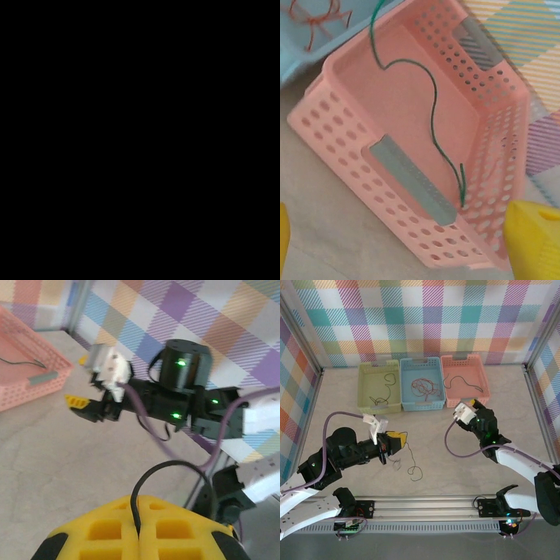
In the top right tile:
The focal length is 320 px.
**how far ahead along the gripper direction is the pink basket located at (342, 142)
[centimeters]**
13.8 cm

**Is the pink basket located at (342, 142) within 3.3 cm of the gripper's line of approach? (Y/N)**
N

